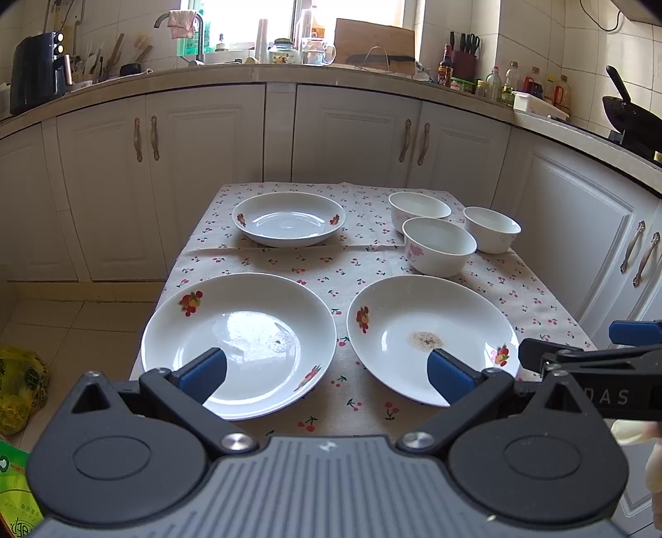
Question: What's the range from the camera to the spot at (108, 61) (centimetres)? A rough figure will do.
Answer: About 83 centimetres from the camera.

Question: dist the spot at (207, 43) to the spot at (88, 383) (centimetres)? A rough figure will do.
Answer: About 143 centimetres, straight-line.

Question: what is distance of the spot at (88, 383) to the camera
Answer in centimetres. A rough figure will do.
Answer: Looks like 7 centimetres.

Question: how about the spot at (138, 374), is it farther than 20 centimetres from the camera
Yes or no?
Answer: yes

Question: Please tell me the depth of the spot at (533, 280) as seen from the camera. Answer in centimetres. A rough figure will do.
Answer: That's 42 centimetres.

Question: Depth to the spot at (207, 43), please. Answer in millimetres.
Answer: It's 957 millimetres away.

